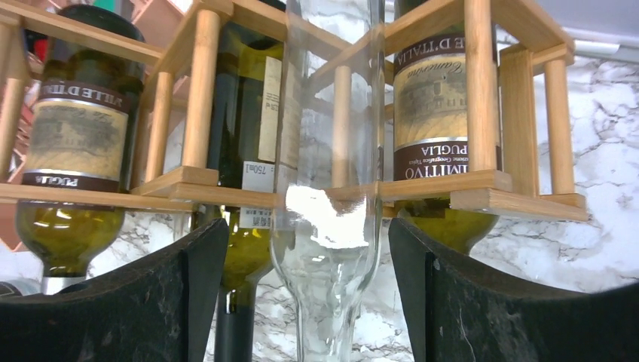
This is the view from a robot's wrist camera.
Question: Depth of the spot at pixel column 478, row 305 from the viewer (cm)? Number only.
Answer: 6.6

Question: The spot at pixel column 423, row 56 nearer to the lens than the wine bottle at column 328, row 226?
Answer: No

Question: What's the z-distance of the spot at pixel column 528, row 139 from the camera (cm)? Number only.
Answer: 22.8

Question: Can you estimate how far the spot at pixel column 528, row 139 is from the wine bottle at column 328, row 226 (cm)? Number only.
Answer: 16.6

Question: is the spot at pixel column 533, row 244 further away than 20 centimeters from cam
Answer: Yes

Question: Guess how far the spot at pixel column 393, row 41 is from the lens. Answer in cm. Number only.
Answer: 21.5

